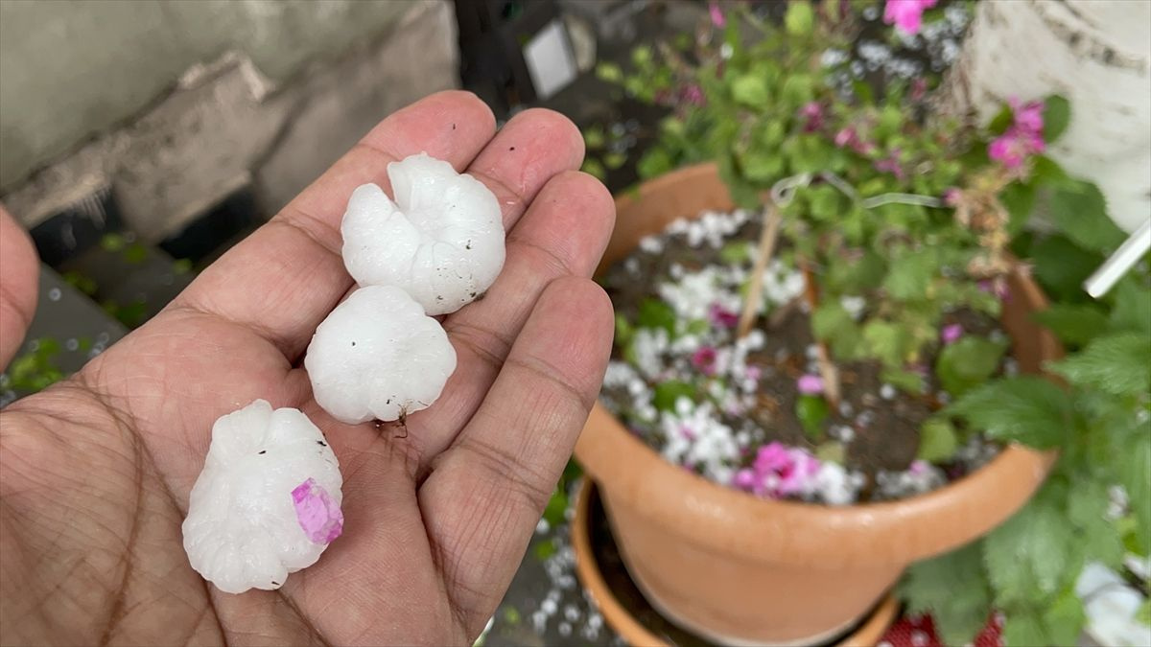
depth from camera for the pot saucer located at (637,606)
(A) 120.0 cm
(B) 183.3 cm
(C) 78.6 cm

(C) 78.6 cm

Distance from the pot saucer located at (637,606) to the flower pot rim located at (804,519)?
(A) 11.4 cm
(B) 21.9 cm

(B) 21.9 cm

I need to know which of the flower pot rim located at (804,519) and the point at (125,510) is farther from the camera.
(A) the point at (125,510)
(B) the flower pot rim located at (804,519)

(B) the flower pot rim located at (804,519)

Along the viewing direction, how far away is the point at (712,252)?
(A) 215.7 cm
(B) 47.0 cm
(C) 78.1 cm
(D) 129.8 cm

(C) 78.1 cm

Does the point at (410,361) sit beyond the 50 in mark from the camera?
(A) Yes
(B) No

(B) No

